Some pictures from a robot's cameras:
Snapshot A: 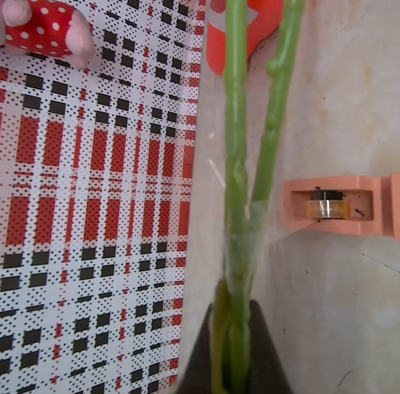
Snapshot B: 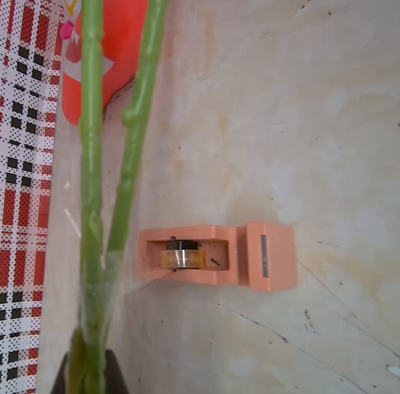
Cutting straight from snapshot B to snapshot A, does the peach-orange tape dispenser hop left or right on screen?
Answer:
right
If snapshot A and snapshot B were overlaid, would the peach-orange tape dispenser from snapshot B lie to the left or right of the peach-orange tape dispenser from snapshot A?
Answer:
left
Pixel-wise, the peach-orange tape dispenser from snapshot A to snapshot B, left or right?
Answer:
left
